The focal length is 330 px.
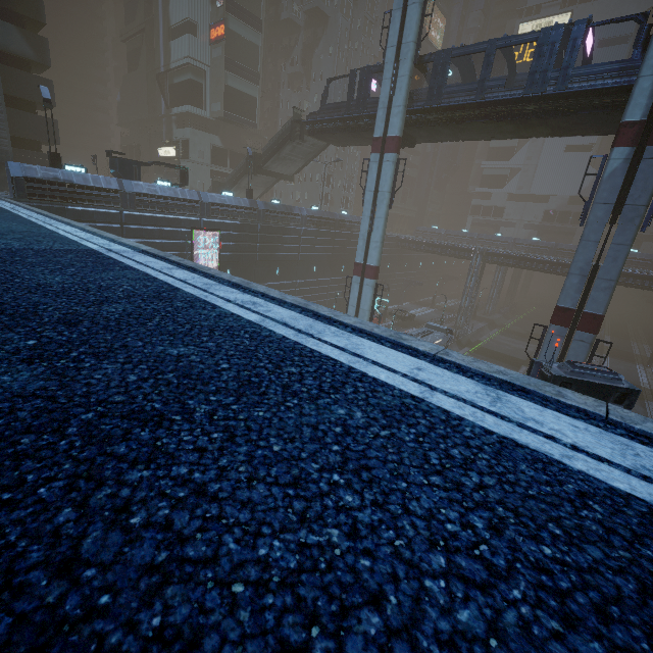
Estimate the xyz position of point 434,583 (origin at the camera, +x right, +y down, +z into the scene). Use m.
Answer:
(0.35, 0.82, 1.05)

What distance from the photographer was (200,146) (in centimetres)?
4444

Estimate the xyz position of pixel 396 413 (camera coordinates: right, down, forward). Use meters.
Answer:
(0.42, 0.53, 1.98)

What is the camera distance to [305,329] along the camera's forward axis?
10.7ft

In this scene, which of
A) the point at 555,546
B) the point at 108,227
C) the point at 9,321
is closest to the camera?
the point at 555,546

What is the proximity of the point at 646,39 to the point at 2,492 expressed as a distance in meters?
25.8

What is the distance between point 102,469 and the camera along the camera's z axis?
1.31 meters

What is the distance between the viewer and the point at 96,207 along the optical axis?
22172 mm

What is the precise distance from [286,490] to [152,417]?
0.82 meters

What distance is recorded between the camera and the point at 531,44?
69.1 meters

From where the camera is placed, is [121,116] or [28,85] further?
[121,116]

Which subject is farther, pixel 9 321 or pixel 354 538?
pixel 9 321

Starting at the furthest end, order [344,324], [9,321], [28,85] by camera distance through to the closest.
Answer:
[28,85], [344,324], [9,321]

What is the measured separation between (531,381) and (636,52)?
22987 millimetres

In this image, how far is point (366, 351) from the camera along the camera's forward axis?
2889mm

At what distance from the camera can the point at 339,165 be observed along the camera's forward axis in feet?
196

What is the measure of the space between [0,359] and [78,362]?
1.40 ft

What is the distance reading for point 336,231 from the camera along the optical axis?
135 feet

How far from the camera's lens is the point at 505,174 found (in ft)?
250

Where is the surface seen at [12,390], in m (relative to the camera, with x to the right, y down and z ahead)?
(-1.67, 0.34, 1.74)

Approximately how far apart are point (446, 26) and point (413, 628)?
100412mm

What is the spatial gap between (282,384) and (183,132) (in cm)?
5294

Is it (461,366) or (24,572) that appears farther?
(461,366)
